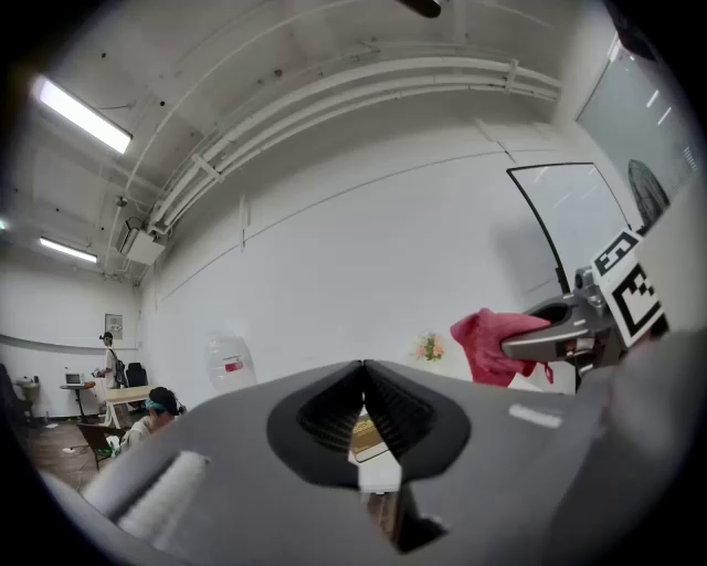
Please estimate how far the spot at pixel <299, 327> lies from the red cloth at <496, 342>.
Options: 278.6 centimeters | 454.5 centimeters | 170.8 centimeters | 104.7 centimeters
104.7 centimeters
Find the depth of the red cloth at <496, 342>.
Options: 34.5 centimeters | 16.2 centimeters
16.2 centimeters
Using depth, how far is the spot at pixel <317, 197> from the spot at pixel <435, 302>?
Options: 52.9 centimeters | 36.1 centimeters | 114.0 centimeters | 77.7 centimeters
114.0 centimeters
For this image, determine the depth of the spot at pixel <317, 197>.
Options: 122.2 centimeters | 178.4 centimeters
122.2 centimeters
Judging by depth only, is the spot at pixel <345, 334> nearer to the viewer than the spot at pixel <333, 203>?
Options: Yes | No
Yes
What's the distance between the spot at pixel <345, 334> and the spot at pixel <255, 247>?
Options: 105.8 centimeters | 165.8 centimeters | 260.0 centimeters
105.8 centimeters
